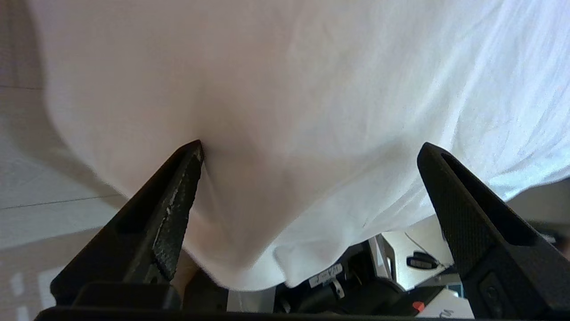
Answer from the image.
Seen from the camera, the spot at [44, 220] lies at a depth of 51.1 cm.
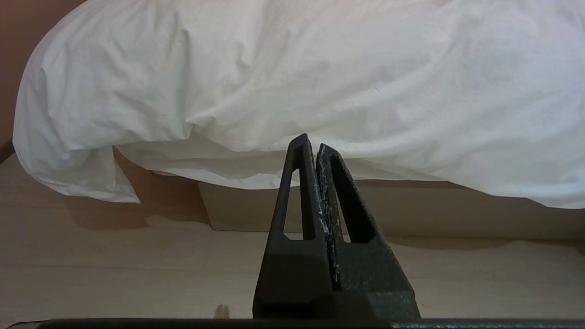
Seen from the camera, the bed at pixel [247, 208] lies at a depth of 78.8 cm.
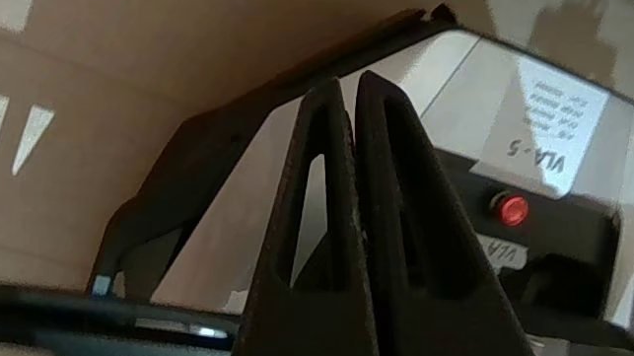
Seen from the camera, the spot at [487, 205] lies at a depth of 53.6 cm.
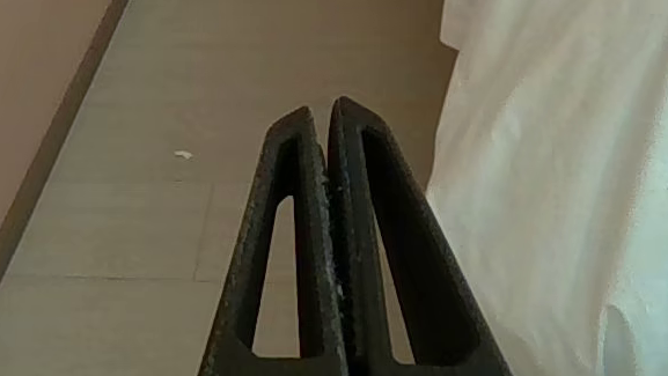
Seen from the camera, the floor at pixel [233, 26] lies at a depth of 146.1 cm.
